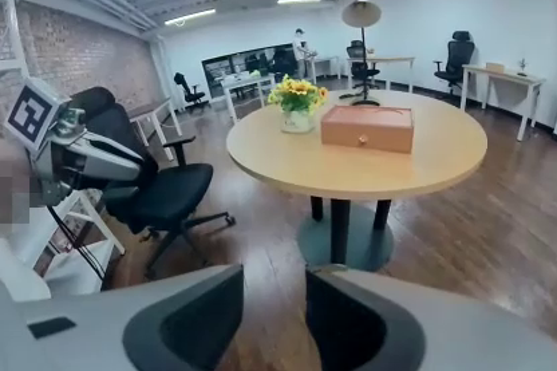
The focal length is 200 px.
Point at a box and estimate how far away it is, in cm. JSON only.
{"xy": [367, 129], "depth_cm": 47.1}
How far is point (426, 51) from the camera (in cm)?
285.9
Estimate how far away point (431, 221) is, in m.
1.024
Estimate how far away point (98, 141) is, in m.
0.245
